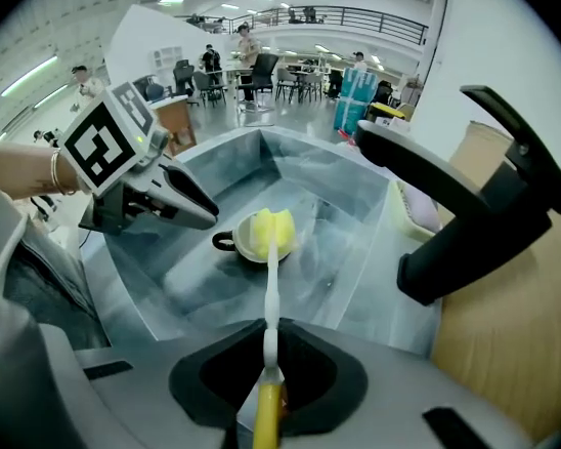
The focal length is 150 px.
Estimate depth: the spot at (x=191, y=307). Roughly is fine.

22 centimetres.

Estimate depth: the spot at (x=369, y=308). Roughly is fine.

12 centimetres.

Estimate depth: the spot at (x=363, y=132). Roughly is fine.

8 centimetres.

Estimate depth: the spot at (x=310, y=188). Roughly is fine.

42 centimetres.

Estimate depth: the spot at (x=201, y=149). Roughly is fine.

29 centimetres.

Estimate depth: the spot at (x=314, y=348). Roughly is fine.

6 centimetres.

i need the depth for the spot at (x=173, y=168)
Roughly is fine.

17 centimetres.

